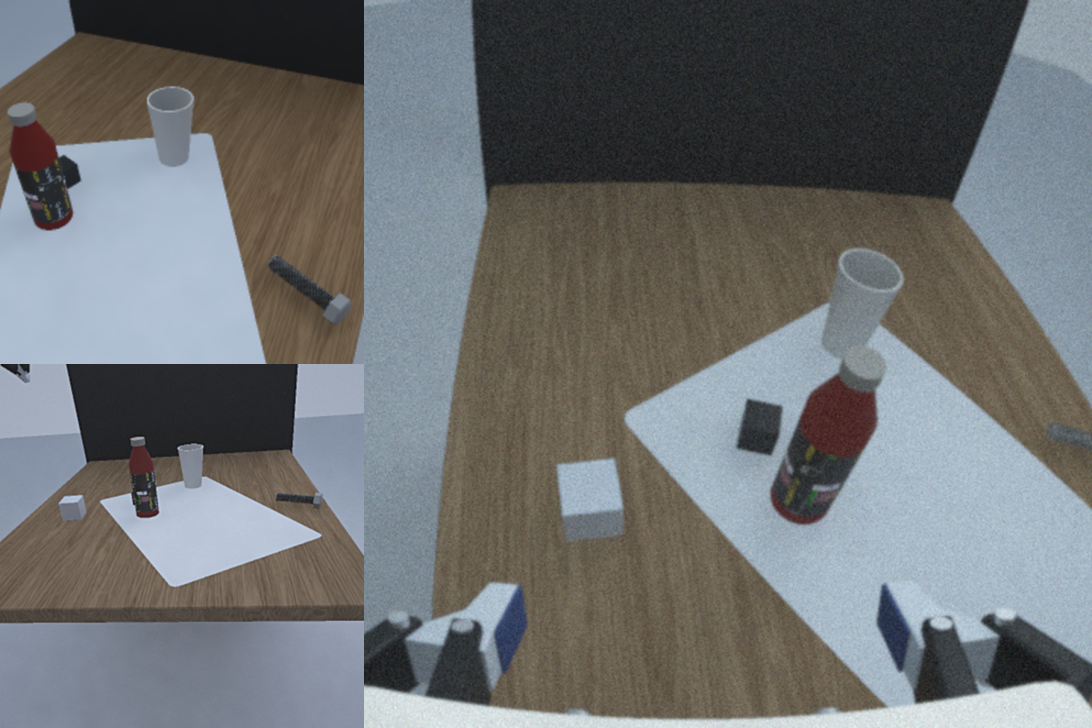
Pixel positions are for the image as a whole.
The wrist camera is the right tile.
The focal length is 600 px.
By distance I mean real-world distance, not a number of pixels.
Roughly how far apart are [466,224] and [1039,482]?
65.88 inches

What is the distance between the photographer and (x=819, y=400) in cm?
41.4

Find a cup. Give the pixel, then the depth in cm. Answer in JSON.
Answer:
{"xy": [857, 300], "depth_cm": 57.4}

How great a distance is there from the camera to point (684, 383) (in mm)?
587

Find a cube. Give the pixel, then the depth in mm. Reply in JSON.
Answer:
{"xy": [760, 427], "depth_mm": 522}

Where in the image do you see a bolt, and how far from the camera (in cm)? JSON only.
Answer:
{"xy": [1088, 440], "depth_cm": 58.9}

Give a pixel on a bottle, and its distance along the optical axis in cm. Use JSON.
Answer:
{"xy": [829, 439], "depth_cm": 41.1}

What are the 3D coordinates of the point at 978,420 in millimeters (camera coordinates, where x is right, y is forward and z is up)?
(273, 613, -61)

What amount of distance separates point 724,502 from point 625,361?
18.1cm

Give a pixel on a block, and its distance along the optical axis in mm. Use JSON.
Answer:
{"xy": [590, 499], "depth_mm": 434}

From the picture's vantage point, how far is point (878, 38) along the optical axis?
0.72m

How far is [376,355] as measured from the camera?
4.218 ft

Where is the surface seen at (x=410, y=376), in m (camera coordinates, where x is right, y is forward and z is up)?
(-0.738, 1.262, -0.030)

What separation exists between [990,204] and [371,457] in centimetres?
236.8

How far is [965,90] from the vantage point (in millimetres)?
793

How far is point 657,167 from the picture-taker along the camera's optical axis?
815 millimetres

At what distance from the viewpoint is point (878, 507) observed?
20.54 inches

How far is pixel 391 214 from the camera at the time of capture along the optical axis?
1665 millimetres
